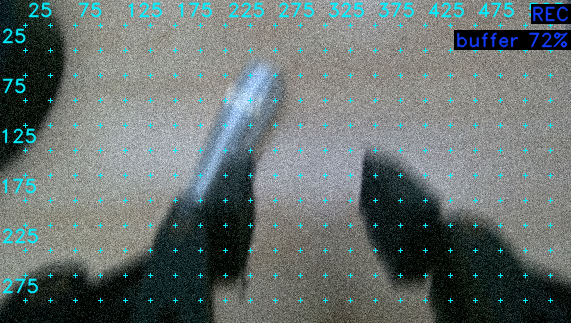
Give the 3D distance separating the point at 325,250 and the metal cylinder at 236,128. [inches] Approximately 2.7 inches.
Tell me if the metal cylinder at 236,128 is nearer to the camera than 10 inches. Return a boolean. true
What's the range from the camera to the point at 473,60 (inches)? About 5.8 inches.
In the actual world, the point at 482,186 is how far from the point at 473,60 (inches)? Around 2.6 inches.
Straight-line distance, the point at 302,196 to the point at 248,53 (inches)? Close to 3.4 inches.
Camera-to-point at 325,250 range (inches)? It's about 5.2 inches away.
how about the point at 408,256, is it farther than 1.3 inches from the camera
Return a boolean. true
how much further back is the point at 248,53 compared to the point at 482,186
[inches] Approximately 1.3 inches.
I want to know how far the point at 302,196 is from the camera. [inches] I'd estimate 5.5 inches.
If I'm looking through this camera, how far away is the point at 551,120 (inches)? Roughly 5.3 inches.
